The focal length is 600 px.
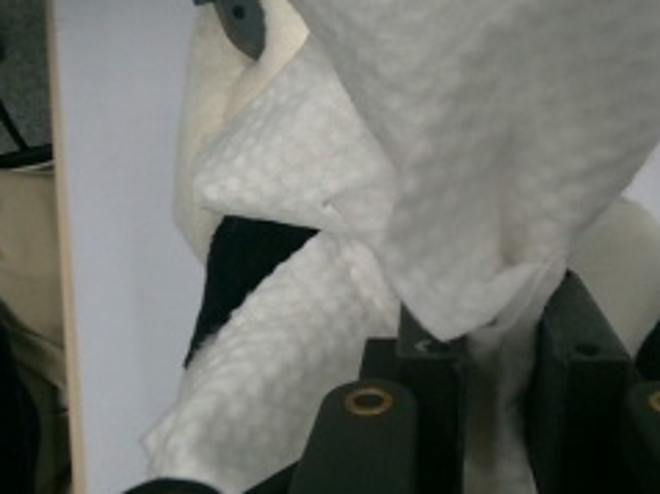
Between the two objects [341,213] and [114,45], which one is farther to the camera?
[114,45]

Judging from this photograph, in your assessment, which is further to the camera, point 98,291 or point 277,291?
point 98,291

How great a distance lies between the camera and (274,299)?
11.5 centimetres

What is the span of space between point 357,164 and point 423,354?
0.037m

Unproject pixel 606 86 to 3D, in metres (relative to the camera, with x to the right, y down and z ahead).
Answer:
(0.035, -0.020, 0.072)

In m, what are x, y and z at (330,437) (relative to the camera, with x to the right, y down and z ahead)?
(0.000, 0.021, 0.066)

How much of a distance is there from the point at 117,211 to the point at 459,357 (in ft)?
0.746

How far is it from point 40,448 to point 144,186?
175 millimetres

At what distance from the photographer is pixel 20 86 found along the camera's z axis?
1.183 metres

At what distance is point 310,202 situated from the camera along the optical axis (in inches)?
4.38

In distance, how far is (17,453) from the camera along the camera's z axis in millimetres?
338

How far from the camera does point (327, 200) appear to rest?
10.5 cm

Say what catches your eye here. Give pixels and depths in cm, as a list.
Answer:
- white paper tissue (490, 125): 7.5 cm

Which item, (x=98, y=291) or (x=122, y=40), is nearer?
(x=98, y=291)

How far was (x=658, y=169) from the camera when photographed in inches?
9.86

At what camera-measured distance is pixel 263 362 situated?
3.96 inches

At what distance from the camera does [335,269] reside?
0.369 ft

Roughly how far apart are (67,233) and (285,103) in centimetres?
18.8
